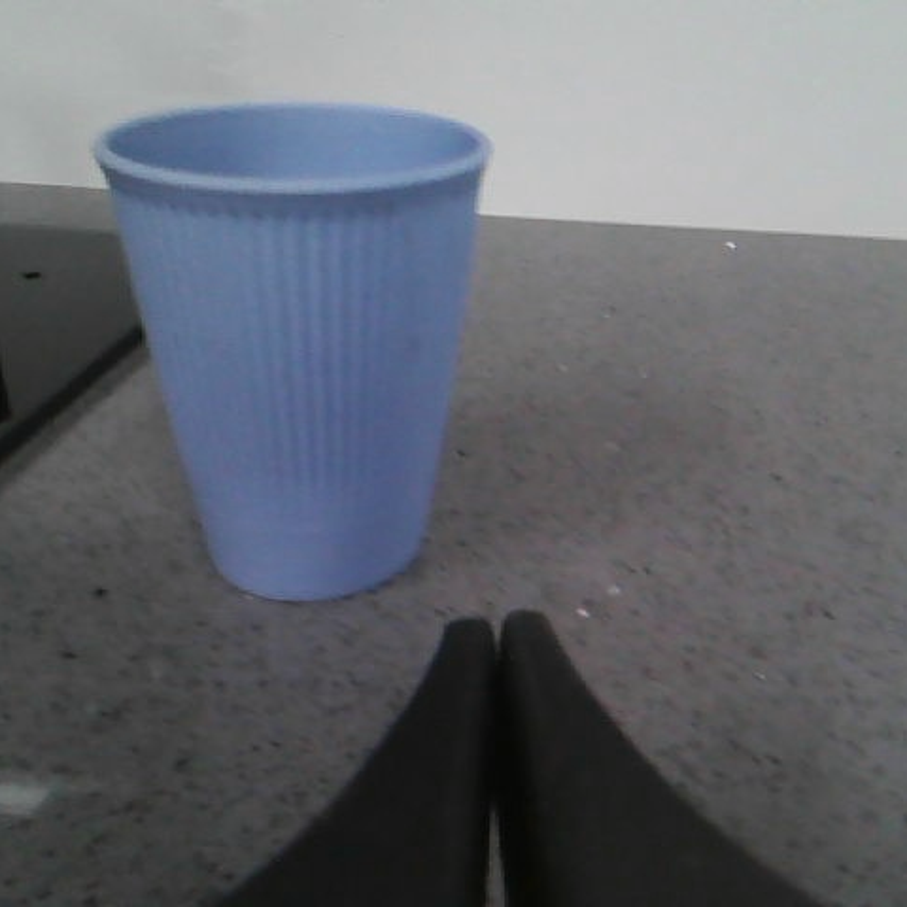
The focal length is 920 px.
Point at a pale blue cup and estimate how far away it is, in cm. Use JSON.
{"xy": [293, 339], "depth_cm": 19.0}
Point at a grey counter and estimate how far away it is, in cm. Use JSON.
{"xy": [739, 471], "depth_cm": 30.1}
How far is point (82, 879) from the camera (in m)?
0.163
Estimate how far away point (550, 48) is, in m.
0.512
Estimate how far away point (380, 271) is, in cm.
19.2
